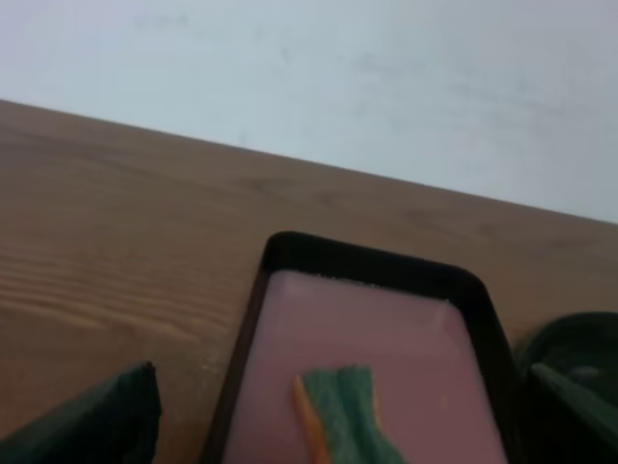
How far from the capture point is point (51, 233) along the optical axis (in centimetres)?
37.9

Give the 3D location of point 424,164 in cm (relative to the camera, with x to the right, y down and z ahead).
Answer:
(16.3, -9.4, 61.3)

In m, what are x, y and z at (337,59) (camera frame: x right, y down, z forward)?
(0.035, -0.213, 0.546)

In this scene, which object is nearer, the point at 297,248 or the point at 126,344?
the point at 126,344

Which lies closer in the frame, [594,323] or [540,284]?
[594,323]

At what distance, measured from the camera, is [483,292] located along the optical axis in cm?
35.9

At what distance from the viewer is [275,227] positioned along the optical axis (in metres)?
0.45

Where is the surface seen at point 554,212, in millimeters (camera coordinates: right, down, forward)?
(369, -29, 640)

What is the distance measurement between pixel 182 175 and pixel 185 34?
0.17 metres

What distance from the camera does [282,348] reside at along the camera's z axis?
31.3 centimetres

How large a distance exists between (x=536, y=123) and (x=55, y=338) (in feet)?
1.95

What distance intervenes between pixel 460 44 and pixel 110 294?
477 millimetres

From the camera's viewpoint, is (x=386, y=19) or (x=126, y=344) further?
(x=386, y=19)

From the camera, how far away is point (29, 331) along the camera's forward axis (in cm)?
29.3

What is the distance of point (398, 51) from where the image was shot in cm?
53.9

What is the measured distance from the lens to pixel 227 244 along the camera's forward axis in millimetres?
413

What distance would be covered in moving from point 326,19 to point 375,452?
1.541 ft

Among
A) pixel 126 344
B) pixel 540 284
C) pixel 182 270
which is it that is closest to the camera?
pixel 126 344

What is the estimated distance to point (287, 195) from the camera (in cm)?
51.7

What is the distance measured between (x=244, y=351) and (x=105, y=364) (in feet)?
0.28

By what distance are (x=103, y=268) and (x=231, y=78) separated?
1.007ft

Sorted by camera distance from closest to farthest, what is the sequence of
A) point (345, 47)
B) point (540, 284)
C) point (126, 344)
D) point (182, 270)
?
1. point (126, 344)
2. point (182, 270)
3. point (540, 284)
4. point (345, 47)

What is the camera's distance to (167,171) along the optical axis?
508 mm
